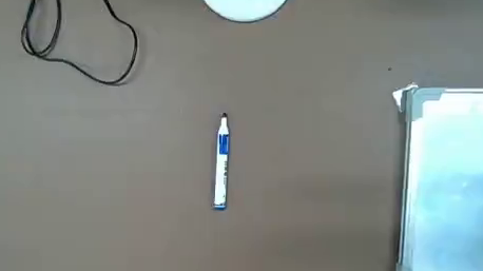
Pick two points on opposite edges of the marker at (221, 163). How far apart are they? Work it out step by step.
True span ≈ 13.6 cm
Opposite edges: (219, 209), (224, 113)
Span in the image = √((224 − 219)² + (209 − 113)²) = 96 px
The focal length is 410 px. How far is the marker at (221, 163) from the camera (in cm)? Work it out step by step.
Depth = focal length × true span / span in the image = 410 × 13.6 / 96 = 58.1 cm
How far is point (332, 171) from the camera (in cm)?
58.5
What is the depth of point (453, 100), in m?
0.559
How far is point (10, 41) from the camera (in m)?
0.574
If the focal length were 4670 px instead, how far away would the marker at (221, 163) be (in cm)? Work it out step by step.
Depth = focal length × true span / span in the image = 4670 × 13.6 / 96 = 661.6 cm
